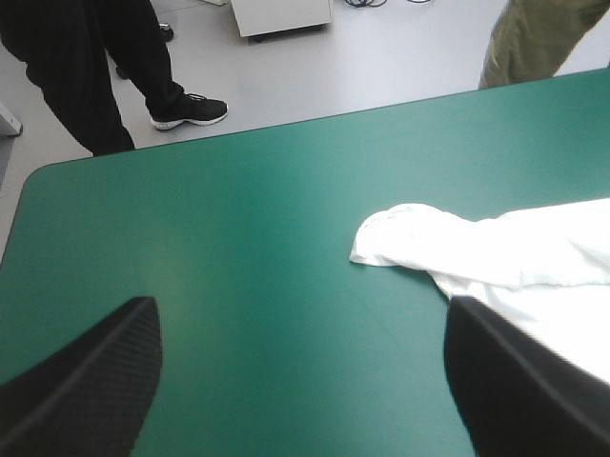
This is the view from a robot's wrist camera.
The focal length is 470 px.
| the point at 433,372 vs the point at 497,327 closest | The point at 497,327 |
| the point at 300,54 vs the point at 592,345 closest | The point at 592,345 |
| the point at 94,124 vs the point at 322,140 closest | The point at 322,140 |
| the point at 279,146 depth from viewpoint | 59.7 centimetres |
